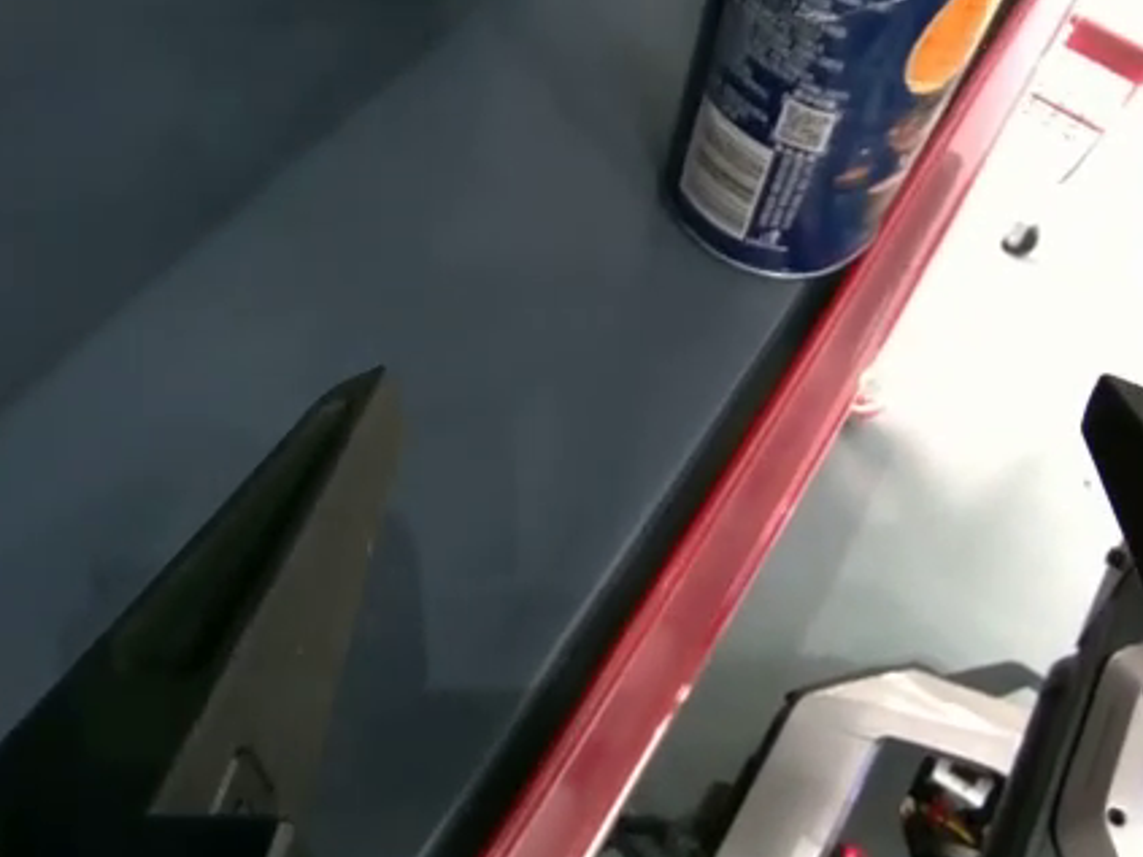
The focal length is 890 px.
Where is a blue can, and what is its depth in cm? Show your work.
Location: (817, 101)
Opposite edges: (717, 21), (930, 127)
Size in pixels = √((930 - 717)² + (127 - 21)²) = 238 px
Actual size ≈ 6.1 cm
Depth = focal length · actual size / size in pixels = 890 · 6.1 / 238 = 22.8 cm
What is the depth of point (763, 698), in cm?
116.0
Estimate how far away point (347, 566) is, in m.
0.105
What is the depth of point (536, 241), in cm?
25.1
